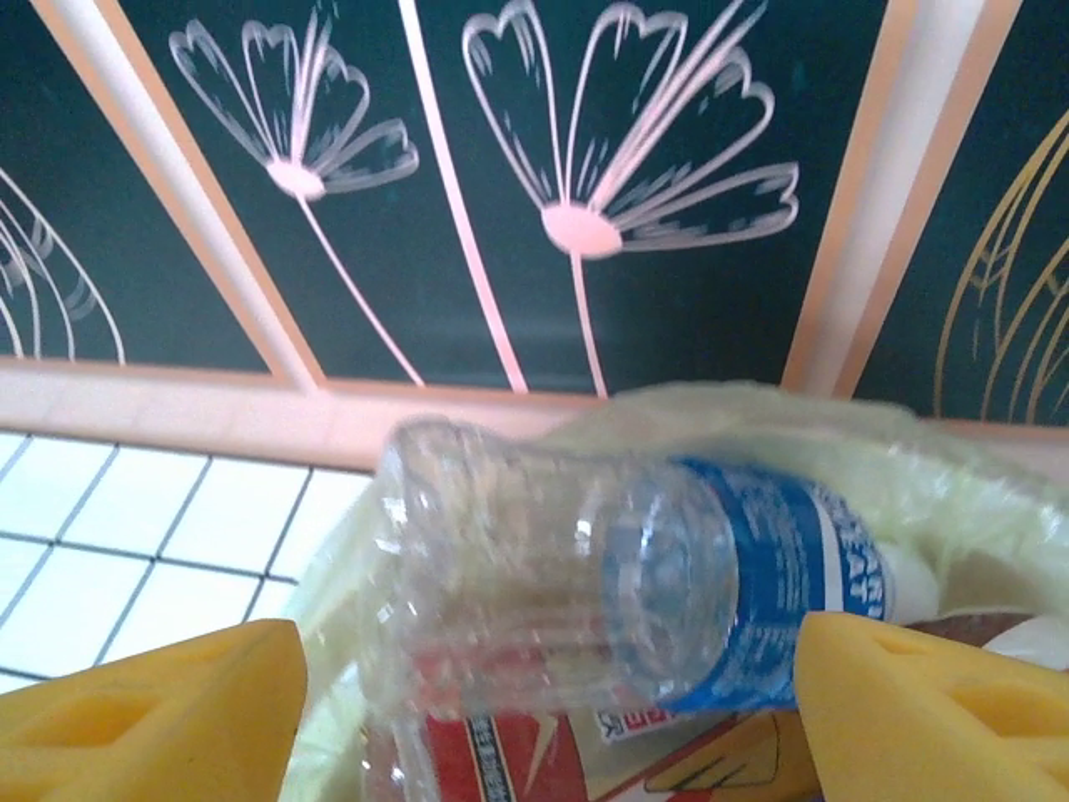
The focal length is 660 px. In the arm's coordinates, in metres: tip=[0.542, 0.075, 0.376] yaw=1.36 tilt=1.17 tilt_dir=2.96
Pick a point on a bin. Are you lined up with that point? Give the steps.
Bin: at (944, 477)
Spot straight below the gripper: (581, 784)
Gap right in the image: about 0.100 m
Gap up in the image: about 0.062 m
Image right, in the arm's axes = (cos(yaw), sin(yaw)) = (cos(1.36), sin(1.36)) = (0.209, 0.978)
Image up, in the arm's axes = (-sin(yaw), cos(yaw)) = (-0.978, 0.209)
Move = gap right * image right + gap up * image up = 0.100 * (0.209, 0.978) + 0.062 * (-0.978, 0.209) = (-0.040, 0.111) m
Target = tip + move = (0.542, 0.075) + (-0.040, 0.111) = (0.502, 0.186) m
Distance to move = sqrt((-0.040)^2 + 0.111^2) = 0.118 m
Lined up (within 0.02 m)? 0.118 >= 0.02, so no
